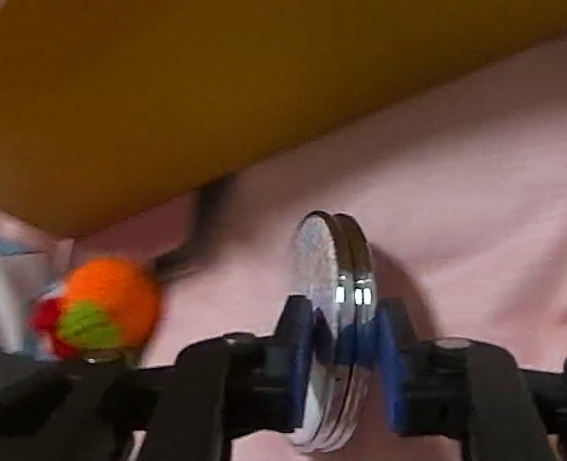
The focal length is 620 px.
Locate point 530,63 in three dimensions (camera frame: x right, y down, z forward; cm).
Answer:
(8.0, -5.4, 19.0)

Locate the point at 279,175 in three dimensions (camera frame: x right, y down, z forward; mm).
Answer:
(-2, -22, 254)

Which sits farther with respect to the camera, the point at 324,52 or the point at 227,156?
the point at 227,156

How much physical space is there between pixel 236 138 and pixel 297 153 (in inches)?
1.00

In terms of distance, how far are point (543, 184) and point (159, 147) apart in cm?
15.0

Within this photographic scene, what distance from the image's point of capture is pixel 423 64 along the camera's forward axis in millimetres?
201

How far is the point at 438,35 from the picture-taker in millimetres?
188

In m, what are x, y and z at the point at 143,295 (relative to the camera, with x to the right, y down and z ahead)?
(-0.062, 0.029, 0.275)

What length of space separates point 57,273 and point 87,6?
206 mm

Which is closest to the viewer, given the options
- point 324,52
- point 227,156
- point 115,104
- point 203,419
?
point 203,419

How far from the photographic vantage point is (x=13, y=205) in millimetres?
304

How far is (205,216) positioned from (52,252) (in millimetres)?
124

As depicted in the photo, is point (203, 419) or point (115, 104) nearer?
point (203, 419)

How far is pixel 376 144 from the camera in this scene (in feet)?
0.737

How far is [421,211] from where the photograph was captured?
20.2cm

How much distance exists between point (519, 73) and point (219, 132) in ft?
0.373

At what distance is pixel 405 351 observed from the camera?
10.1 centimetres

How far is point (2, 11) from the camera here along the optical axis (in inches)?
7.15

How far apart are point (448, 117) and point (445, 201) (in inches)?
1.23

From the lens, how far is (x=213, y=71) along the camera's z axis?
0.209m

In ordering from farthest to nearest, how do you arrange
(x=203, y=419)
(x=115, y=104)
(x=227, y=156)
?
(x=227, y=156) > (x=115, y=104) > (x=203, y=419)

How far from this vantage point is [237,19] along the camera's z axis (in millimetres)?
186
